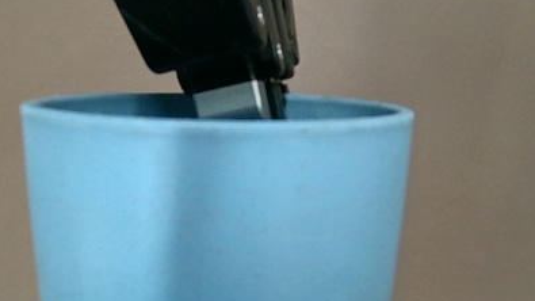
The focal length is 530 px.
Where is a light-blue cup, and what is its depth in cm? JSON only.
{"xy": [217, 255], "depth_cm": 9.6}
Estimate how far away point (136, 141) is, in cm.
9.3
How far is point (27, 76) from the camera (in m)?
0.607
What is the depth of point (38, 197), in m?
0.104
